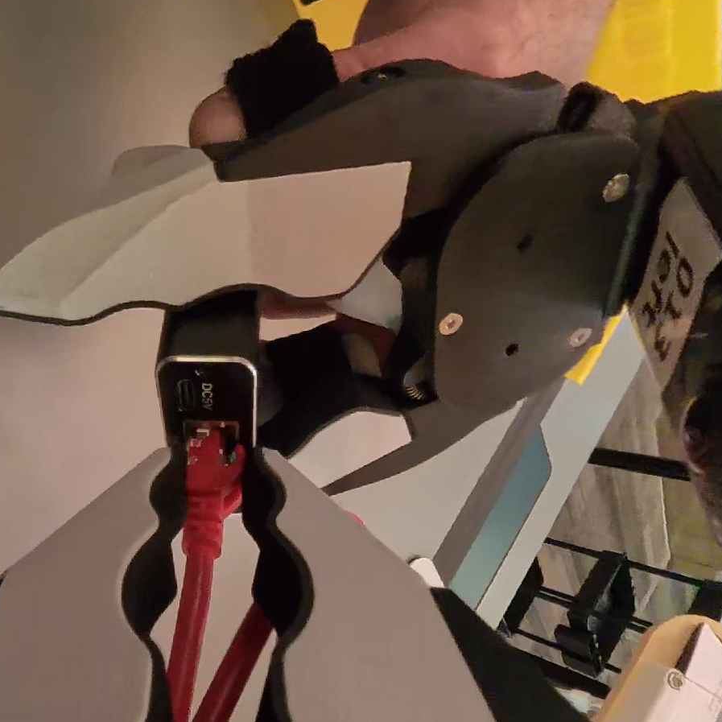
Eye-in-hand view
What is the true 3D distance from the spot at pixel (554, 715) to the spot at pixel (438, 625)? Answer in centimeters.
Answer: 1.8 cm
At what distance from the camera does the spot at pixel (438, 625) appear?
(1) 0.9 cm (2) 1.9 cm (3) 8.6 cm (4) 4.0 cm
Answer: 3
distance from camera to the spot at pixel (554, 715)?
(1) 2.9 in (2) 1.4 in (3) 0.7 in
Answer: 1
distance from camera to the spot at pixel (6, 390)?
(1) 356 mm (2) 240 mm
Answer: 2
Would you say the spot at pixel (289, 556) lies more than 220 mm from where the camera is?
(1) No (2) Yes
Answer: 1
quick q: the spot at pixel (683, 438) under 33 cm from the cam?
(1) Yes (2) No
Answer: 1
